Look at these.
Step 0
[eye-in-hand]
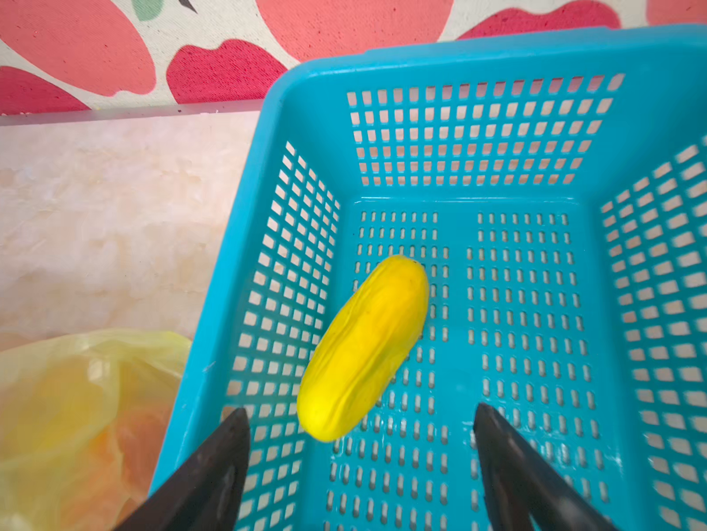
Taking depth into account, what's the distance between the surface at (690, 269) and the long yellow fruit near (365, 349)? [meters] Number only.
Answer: 0.178
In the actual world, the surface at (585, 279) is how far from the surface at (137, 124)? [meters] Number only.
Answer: 0.508
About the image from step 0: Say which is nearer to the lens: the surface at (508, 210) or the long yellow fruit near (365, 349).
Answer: long yellow fruit near (365, 349)
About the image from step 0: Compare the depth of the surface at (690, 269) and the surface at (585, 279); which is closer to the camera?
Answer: surface at (690, 269)
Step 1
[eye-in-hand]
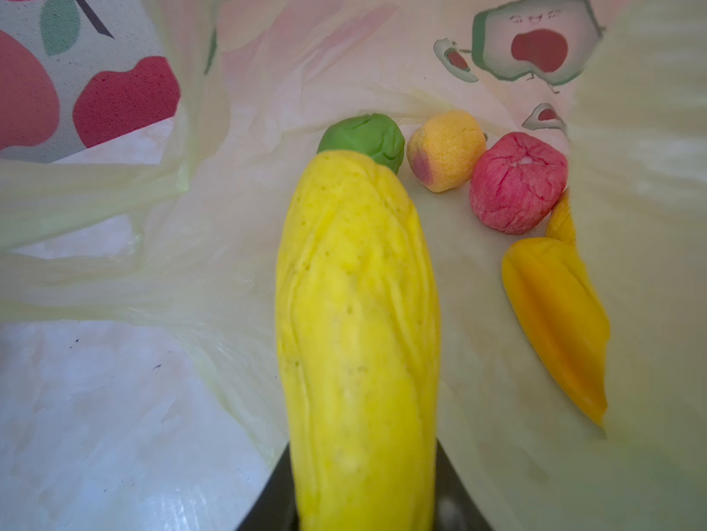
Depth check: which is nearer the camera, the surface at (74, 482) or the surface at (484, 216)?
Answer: surface at (74, 482)
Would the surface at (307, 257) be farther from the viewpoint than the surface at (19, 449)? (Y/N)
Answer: N
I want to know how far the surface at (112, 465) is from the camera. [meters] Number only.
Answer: 0.183
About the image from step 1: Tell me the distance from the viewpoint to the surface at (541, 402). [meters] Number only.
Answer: 0.184
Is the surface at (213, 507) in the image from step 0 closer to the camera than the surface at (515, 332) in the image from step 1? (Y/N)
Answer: Y
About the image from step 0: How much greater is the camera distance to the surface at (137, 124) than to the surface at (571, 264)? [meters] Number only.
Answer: 0.160
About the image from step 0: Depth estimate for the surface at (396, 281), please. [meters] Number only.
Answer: 0.189
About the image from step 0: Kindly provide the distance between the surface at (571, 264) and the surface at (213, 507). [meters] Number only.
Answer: 0.251
